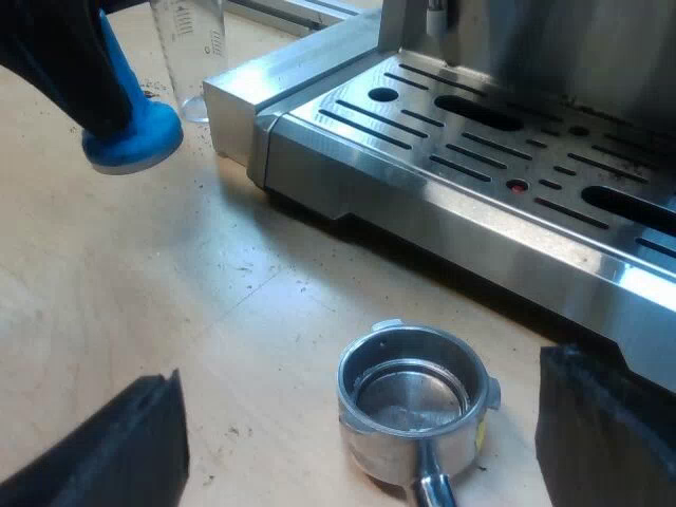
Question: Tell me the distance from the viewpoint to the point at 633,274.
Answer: 272 mm, roughly.

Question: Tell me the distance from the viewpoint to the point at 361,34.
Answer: 479 mm, roughly.

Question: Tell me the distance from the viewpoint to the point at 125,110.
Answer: 308 mm, roughly.

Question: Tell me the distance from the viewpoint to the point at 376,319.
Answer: 329 mm, roughly.

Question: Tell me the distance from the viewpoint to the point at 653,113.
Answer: 354 mm, roughly.

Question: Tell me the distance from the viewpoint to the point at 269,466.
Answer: 267 mm, roughly.

